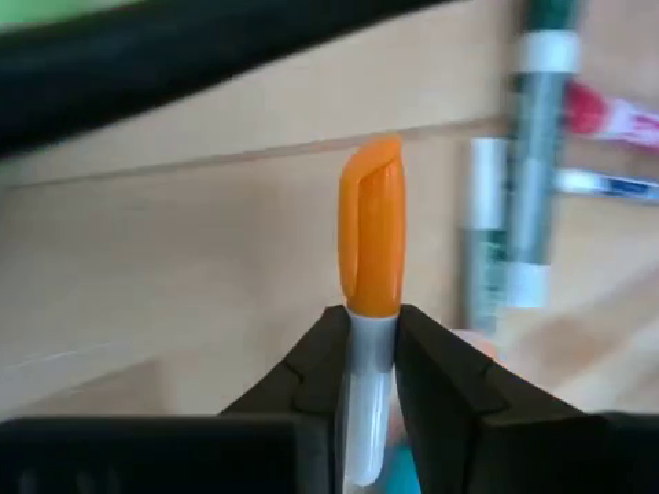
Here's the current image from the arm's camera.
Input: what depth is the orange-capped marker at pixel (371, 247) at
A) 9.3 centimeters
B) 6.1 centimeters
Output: A) 9.3 centimeters
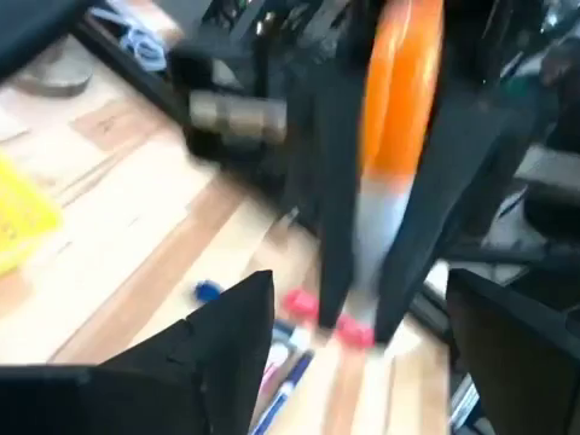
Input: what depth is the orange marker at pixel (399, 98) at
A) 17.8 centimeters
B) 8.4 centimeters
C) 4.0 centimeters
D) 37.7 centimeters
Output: B) 8.4 centimeters
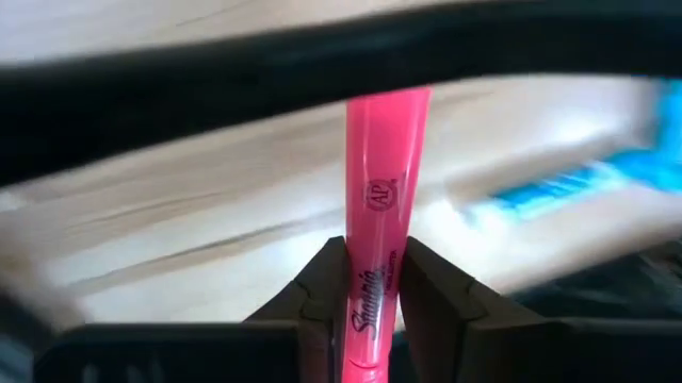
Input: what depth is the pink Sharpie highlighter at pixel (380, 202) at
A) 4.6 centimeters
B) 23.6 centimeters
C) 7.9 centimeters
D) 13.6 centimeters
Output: C) 7.9 centimeters
